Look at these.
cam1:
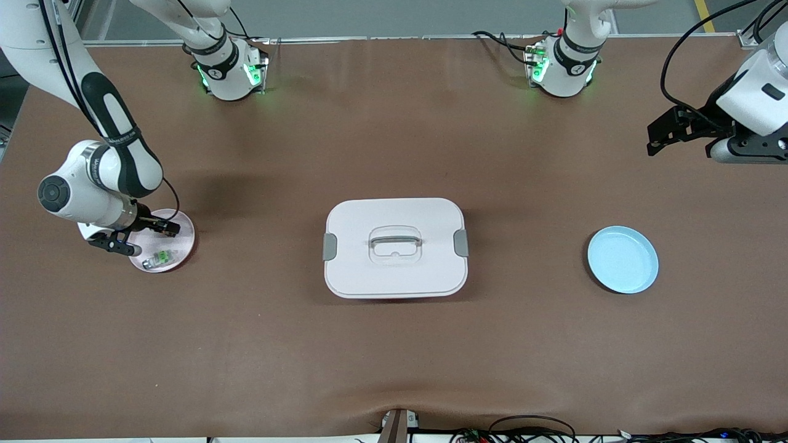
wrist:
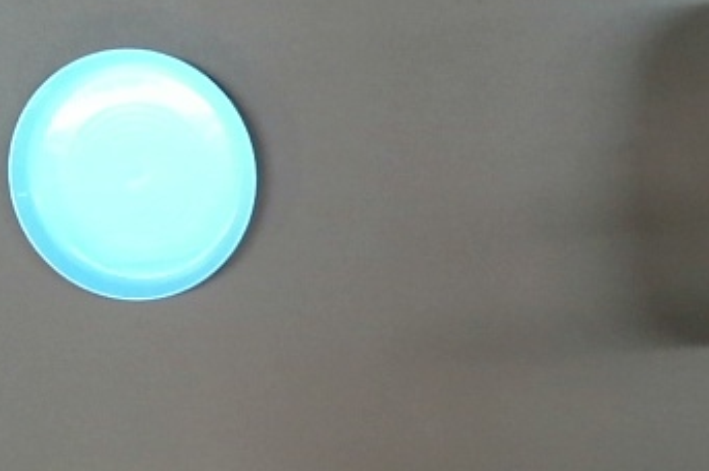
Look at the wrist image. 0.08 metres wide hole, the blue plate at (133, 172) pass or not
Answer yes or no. No
